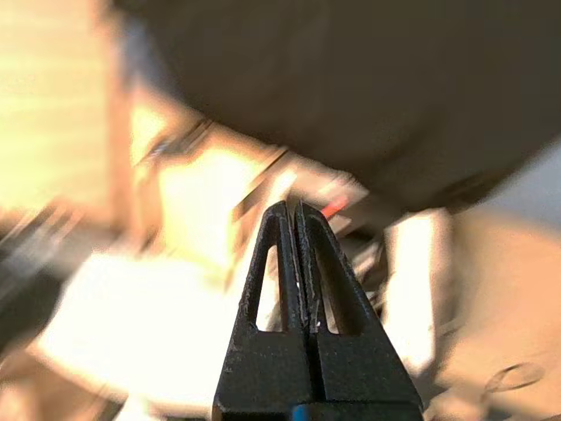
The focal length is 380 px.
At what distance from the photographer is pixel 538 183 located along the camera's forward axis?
0.34 meters

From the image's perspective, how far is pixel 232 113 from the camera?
0.50 m

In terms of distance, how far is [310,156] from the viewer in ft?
1.53

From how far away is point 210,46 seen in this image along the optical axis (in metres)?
0.48

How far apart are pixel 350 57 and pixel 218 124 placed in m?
0.20

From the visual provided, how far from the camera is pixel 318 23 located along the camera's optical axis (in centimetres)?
40.8

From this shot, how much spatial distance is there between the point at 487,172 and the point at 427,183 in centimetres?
5.3

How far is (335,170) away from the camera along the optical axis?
0.45 m

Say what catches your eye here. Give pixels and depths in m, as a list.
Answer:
- garment (381, 87): 0.387 m

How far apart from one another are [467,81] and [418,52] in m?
0.05

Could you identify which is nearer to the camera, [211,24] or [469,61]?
[469,61]

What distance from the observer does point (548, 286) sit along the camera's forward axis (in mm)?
370

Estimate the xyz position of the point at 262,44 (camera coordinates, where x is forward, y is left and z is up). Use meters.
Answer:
(0.449, 0.023, 0.198)

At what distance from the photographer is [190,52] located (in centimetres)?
49.5

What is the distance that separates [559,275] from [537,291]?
2.6 cm

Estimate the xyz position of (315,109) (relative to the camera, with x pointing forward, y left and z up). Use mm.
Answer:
(441, -39, 118)
